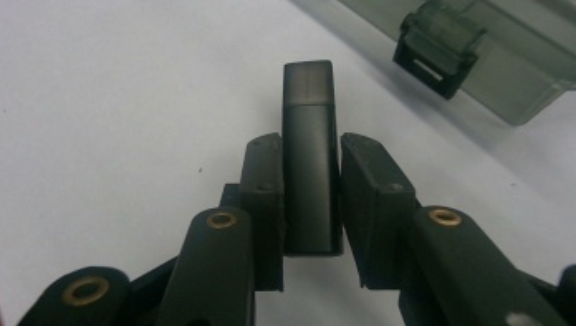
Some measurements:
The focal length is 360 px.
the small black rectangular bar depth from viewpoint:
10.9 cm.
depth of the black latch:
11.7 cm.
